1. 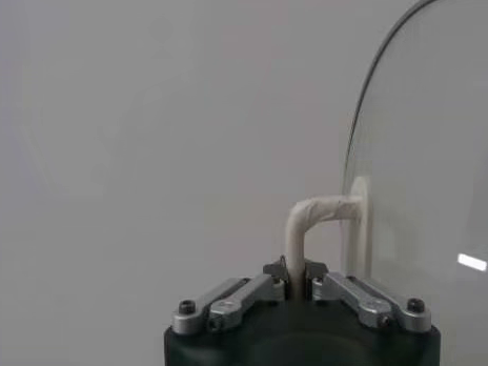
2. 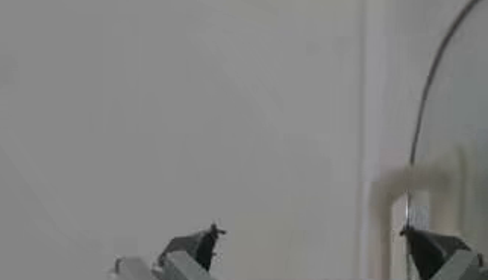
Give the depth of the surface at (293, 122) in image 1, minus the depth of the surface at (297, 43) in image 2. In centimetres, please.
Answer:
-8.4
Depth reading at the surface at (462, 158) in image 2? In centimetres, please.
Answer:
30.1
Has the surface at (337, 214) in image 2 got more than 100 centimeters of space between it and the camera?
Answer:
No.
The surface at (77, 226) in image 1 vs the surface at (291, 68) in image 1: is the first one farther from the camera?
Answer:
Yes.
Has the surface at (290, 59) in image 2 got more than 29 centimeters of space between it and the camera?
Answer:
Yes.
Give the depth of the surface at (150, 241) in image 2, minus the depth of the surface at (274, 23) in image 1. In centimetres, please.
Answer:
10.6
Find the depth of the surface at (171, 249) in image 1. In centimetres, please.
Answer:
55.7
